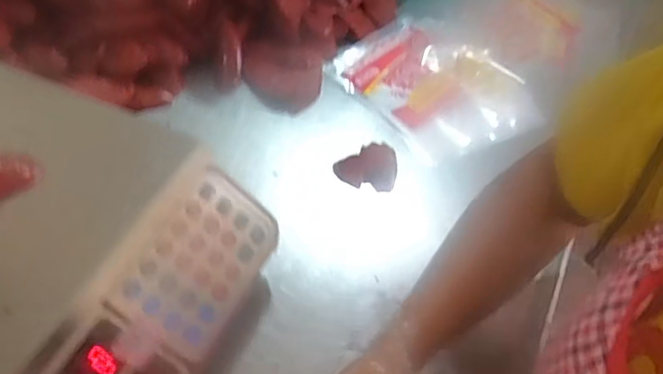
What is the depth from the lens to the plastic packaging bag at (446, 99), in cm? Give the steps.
Edges: (325, 70), (542, 121)
True size parallel to the image plane ≈ 26.0 cm
Size in the image = sqrt((542 - 325)^2 + (121 - 70)^2) = 223 px
Focal length ≈ 580 px
Distance = focal length * true size / size in the image = 580 * 26.0 / 223 = 67.6 cm
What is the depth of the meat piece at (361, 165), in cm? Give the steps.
Edges: (332, 167), (397, 167)
True size parallel to the image plane ≈ 6.5 cm
Size in the image = 397 - 332 = 65 px
Distance = focal length * true size / size in the image = 580 * 6.5 / 65 = 58.0 cm
